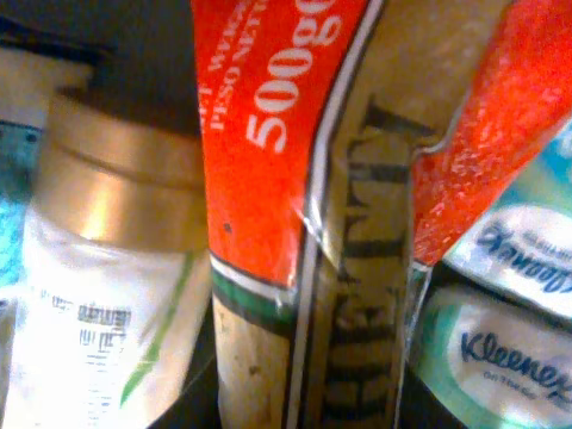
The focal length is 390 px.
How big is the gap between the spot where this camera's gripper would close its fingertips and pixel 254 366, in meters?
0.037

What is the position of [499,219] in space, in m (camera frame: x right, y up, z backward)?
(0.051, -0.001, -0.088)

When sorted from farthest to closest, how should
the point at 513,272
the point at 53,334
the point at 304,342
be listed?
the point at 53,334 > the point at 513,272 > the point at 304,342

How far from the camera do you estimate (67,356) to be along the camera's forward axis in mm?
111

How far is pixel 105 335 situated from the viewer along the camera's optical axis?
11.0 cm

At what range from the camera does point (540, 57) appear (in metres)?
0.064

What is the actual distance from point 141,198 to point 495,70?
86 millimetres

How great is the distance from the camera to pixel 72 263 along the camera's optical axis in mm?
105

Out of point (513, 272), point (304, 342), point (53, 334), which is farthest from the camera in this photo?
point (53, 334)

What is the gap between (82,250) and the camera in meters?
0.105

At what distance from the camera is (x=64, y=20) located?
0.405 feet

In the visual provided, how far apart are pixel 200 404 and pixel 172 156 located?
0.062 meters

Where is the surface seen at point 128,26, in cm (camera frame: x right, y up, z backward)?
(-4.9, 5.8, -12.3)

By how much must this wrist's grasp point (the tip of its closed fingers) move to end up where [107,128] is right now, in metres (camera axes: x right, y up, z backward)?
(-0.049, 0.055, -0.003)

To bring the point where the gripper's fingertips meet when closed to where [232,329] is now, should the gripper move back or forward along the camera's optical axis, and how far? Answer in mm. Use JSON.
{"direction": "back", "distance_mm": 31}

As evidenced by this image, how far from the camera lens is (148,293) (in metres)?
0.110

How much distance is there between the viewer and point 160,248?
0.354ft

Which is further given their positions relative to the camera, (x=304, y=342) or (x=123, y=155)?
(x=123, y=155)

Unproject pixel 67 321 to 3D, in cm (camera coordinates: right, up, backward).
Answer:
(-6.0, -2.9, -10.9)

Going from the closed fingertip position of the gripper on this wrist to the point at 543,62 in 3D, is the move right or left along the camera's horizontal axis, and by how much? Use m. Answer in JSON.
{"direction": "right", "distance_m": 0.040}

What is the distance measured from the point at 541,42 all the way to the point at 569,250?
49 millimetres

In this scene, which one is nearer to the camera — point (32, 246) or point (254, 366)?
point (254, 366)

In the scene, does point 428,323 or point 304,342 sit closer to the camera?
point 304,342

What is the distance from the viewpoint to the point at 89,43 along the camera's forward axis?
0.124 meters

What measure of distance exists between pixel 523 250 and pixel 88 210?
10.9cm

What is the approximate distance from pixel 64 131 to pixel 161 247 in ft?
0.124
